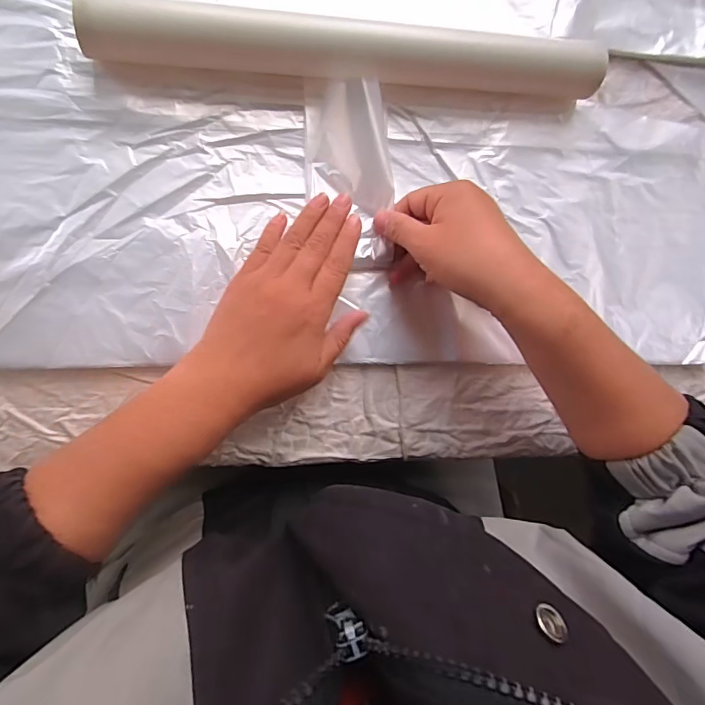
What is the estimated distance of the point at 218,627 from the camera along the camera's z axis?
202 millimetres

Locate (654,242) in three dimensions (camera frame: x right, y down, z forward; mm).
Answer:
(239, -91, 366)

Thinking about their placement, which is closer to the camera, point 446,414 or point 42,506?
point 42,506

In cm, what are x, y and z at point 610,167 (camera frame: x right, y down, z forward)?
(20.3, -14.9, 35.3)

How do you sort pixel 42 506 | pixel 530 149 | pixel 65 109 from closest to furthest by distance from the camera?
pixel 42 506 < pixel 65 109 < pixel 530 149

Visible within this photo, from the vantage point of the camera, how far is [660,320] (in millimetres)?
368

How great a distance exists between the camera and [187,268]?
30.1 cm

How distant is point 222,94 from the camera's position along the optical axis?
0.294 m

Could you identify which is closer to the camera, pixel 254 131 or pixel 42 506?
pixel 42 506

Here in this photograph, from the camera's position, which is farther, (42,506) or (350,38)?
(350,38)

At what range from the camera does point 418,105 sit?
1.060ft

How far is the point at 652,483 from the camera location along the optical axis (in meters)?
0.280

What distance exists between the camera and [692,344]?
372mm

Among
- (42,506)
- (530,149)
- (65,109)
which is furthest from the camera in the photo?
(530,149)

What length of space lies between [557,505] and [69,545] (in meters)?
0.459

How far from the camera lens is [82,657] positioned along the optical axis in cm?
18.4

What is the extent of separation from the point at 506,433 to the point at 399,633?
232 mm

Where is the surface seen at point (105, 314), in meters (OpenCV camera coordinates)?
(-0.164, -0.027, 0.291)

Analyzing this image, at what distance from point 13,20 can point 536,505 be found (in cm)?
63.3

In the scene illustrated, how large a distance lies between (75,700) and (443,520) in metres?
0.142

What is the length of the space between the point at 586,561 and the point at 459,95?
0.308 meters

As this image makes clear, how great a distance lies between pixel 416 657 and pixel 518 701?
28 mm

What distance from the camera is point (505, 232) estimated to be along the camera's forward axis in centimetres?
27.5
